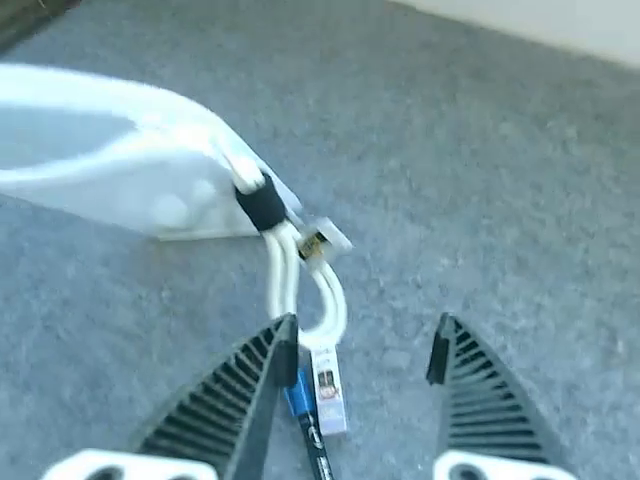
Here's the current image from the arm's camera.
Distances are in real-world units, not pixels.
> Estimate the distance that separates the spot at pixel <45, 116> and the spot at pixel <297, 91>.
Roughly 29.8 centimeters.
> I wonder if the spot at pixel <40, 270> is further away from the camera than the spot at pixel <45, 116>.
Yes.
> From the camera's point of view, which is nearer: the spot at pixel <571, 243> or the spot at pixel <297, 91>?
The spot at pixel <571, 243>.
> Is the spot at pixel <419, 306> less than 13 centimeters from the camera?
No.
> In this picture, how far from the camera is the spot at pixel <225, 271>?
Roughly 34.5 centimeters.
> What is the true 3D distance from the spot at pixel <571, 243> to the spot at pixel <40, 270>?
Roughly 41.0 centimeters.
